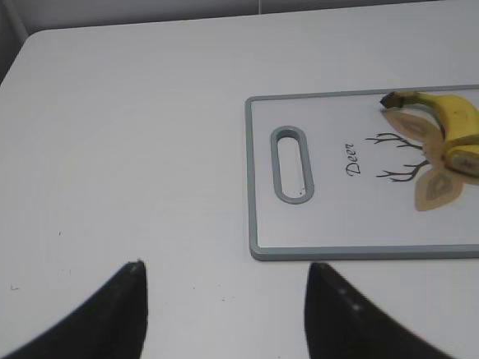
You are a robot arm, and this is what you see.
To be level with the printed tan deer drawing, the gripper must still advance 27 centimetres.
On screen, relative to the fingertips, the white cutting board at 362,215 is higher.
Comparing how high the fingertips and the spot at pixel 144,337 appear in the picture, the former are higher.
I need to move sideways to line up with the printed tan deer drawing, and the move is 21 centimetres to the right.
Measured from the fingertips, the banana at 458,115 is 40 centimetres away.
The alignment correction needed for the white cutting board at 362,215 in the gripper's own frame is 13 centimetres to the right and 9 centimetres down.
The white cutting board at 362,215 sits 30 centimetres from the gripper's fingertips.
